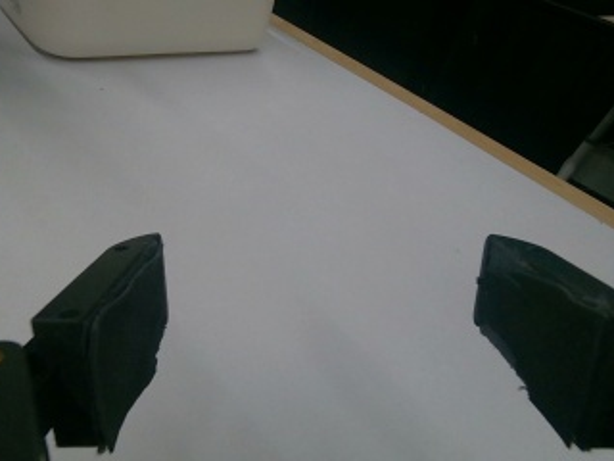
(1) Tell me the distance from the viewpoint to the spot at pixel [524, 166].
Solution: approximately 48.2 centimeters
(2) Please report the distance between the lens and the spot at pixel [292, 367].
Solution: approximately 18.7 centimeters
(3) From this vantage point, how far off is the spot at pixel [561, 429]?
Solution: approximately 7.6 centimeters
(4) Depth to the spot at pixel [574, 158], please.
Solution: approximately 149.1 centimeters
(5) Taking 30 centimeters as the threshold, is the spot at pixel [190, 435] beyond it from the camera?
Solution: nope
